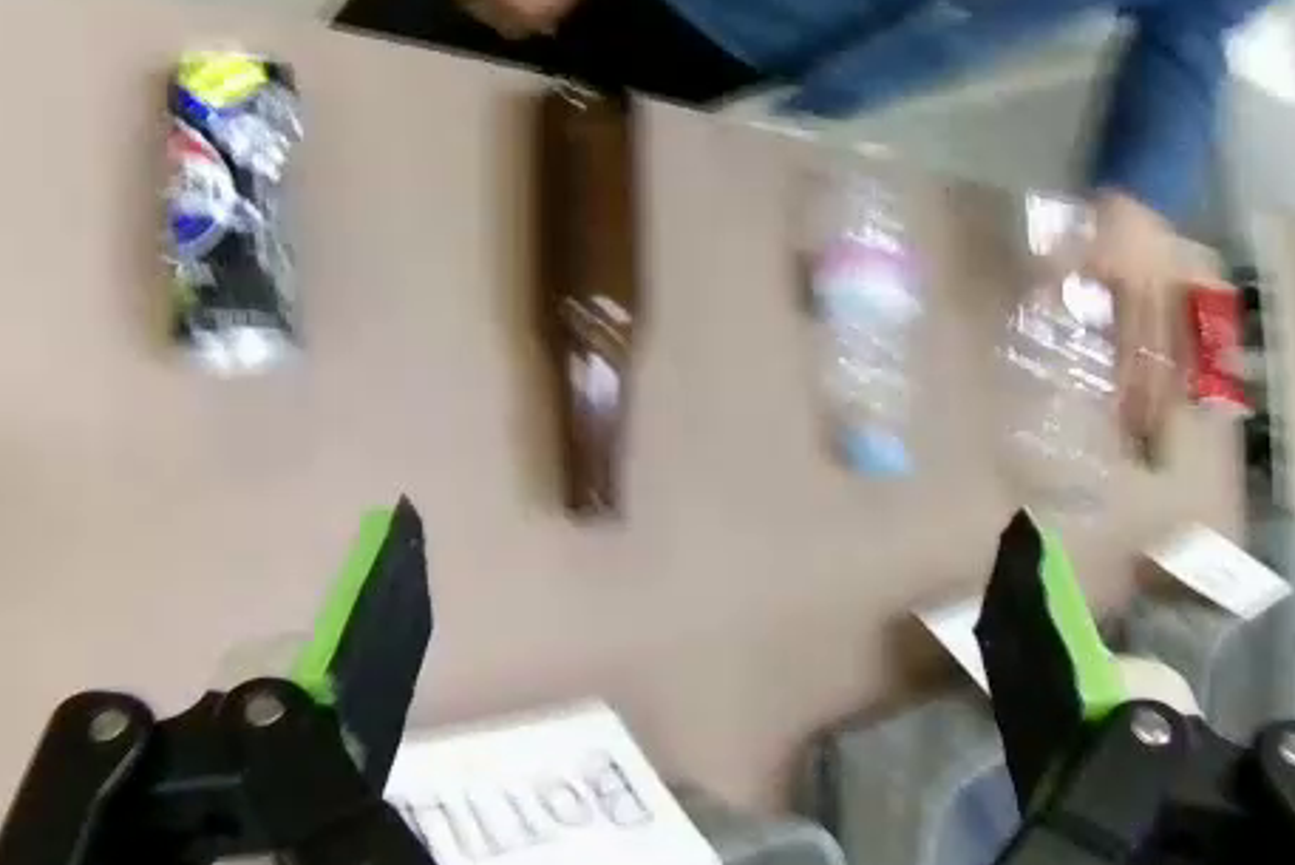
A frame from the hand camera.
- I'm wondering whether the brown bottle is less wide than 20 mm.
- no
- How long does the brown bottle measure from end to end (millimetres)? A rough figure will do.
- 188 mm or so.
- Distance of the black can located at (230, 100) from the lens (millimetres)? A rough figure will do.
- Its depth is about 356 mm.
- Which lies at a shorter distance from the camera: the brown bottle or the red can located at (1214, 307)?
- The brown bottle is nearer.
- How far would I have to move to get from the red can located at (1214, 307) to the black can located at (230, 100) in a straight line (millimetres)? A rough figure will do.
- The distance is about 890 mm.
